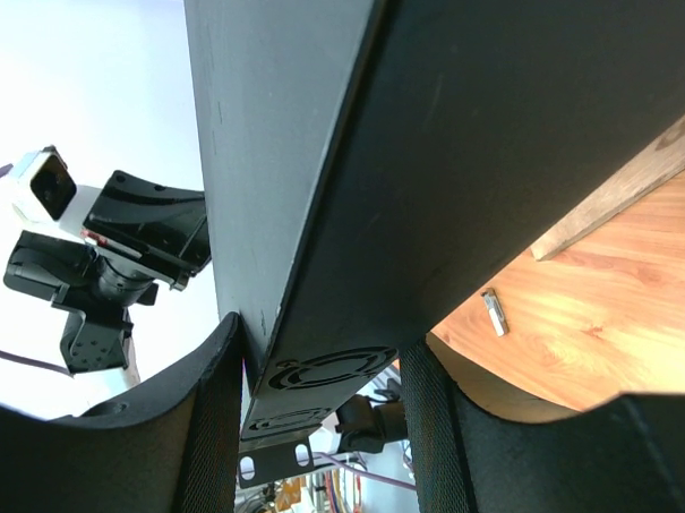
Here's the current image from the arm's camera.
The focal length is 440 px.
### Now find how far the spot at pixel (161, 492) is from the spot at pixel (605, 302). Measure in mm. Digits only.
399

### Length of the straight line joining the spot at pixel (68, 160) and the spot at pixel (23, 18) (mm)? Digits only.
247

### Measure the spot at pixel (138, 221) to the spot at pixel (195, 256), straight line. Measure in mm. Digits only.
55

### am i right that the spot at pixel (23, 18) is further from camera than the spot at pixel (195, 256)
Yes

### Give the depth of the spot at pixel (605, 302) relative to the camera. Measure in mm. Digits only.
373

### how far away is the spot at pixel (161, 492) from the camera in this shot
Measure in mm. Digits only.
61

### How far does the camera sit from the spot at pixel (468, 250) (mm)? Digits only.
76

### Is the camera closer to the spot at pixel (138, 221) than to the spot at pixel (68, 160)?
Yes

